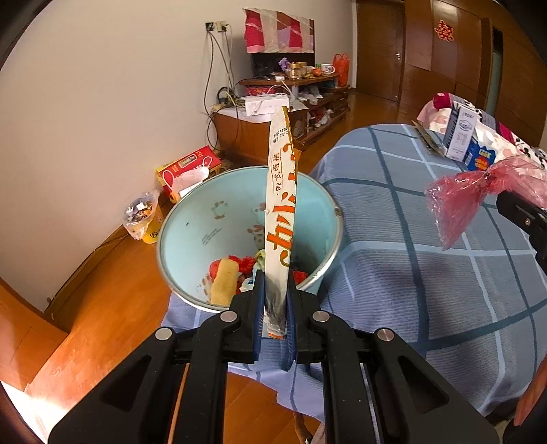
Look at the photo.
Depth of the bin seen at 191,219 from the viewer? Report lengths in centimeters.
~30.1 cm
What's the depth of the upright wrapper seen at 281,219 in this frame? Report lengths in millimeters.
~117 mm
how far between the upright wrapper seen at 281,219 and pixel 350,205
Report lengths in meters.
~0.144 m
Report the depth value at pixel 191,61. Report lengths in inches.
~36.7 in
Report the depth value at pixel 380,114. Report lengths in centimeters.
~233.6 cm
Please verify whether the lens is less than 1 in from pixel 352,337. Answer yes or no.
no
